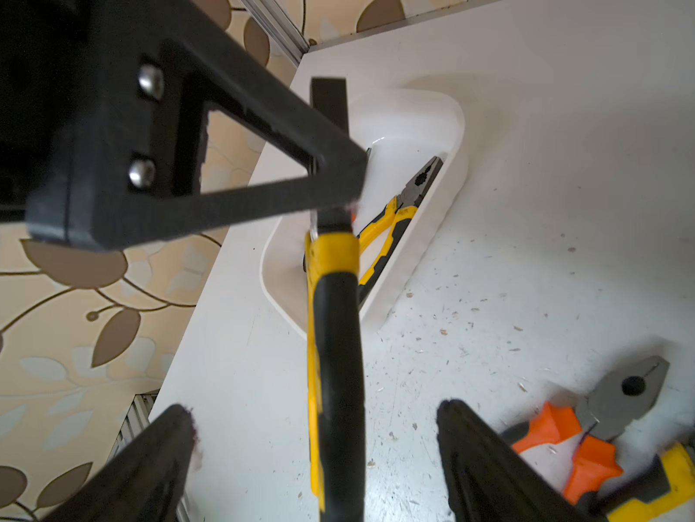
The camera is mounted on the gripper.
From the end effector fingertips to the pliers seen at 623,397 it is 20.7 centimetres.
